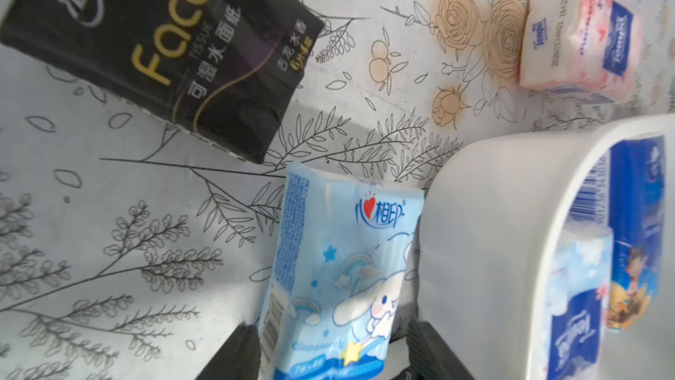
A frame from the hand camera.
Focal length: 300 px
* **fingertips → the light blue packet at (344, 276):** 1.8 centimeters
